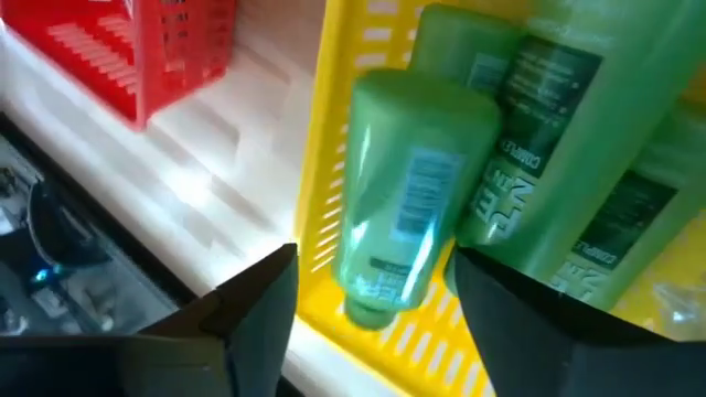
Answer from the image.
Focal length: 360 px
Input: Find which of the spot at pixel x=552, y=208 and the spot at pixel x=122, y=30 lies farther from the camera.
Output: the spot at pixel x=122, y=30
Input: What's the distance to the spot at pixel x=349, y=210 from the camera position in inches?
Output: 3.6 inches
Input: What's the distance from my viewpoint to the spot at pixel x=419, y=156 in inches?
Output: 2.9 inches
